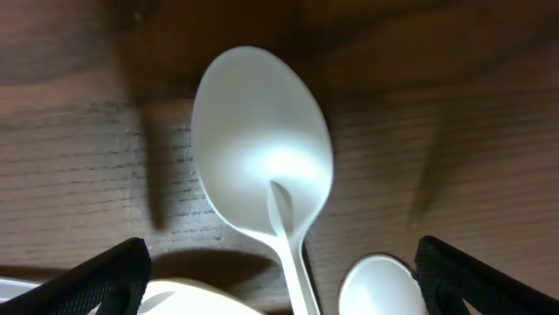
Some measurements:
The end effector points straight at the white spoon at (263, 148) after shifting 0.4 cm left and 3.9 cm up.
